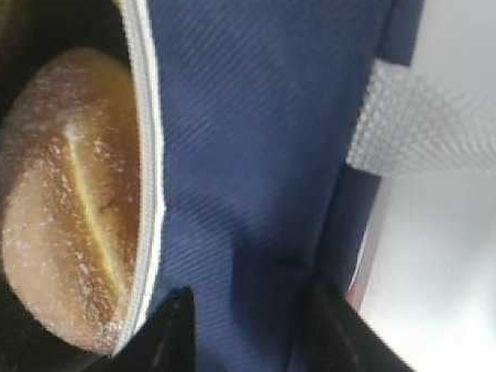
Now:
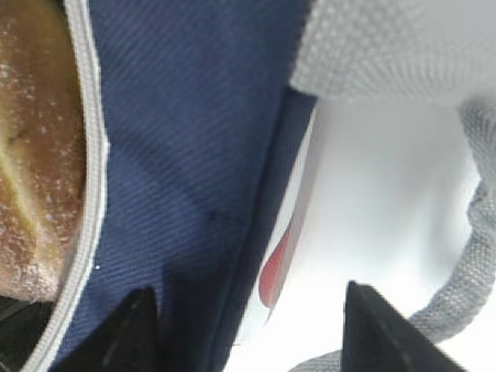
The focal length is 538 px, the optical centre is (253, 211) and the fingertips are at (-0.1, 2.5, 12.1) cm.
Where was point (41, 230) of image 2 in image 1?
[123, 290]
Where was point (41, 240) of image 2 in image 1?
[123, 299]
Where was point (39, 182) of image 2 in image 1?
[124, 246]
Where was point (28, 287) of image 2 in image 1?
[107, 343]
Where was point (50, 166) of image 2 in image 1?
[134, 232]
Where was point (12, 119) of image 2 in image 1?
[104, 190]
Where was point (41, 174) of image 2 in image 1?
[126, 239]
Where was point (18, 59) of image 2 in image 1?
[110, 136]
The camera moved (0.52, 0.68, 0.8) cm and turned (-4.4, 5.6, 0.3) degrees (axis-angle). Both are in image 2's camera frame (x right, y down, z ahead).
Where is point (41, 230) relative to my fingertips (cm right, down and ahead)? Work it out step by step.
In image 1: (123, 290)
Lens distortion: small
Corrected for the turn = (123, 290) rotated by (4.4, -5.6, -0.3) degrees = (67, 251)
Disparity in x = 67 − 41 = 26 px
Pixels from centre = 67 − 253 = -186 px
Depth = (focal length × move right − pixels from centre × move ahead) / disparity = (538 × 0.52 − (-186) × 0.8) / 26 = (279.76 − (-148.8)) / 26 = 428.56 / 26 = 16.5 cm
Right of the camera = (x − centre x) × depth / focal length = (41 − 253) × 16.5 / 538 = -6.5 cm
Down from the camera = (y − centre y) × depth / focal length = (230 − 211) × 16.5 / 538 = 0.6 cm
Offset = (right, down, depth) − fingertips = (-6.5, 0.6, 16.5) − (-0.1, 2.5, 12.1) = (-6.4, -1.9, 4.4) cm
Between the fingers? no
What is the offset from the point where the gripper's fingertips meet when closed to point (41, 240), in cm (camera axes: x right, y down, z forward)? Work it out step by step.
In image 1: (123, 299)
Lens distortion: small
Corrected for the turn = (123, 299) rotated by (4.4, -5.6, -0.3) degrees = (68, 260)
Disparity in x = 68 − 41 = 27 px
Pixels from centre = 68 − 253 = -185 px
Depth = (focal length × move right − pixels from centre × move ahead) / disparity = (538 × 0.52 − (-185) × 0.8) / 27 = (279.76 − (-148)) / 27 = 427.76 / 27 = 15.8 cm
Right of the camera = (x − centre x) × depth / focal length = (41 − 253) × 15.8 / 538 = -6.2 cm
Down from the camera = (y − centre y) × depth / focal length = (240 − 211) × 15.8 / 538 = 0.9 cm
Offset = (right, down, depth) − fingertips = (-6.2, 0.9, 15.8) − (-0.1, 2.5, 12.1) = (-6.1, -1.6, 3.7) cm
Between the fingers? no
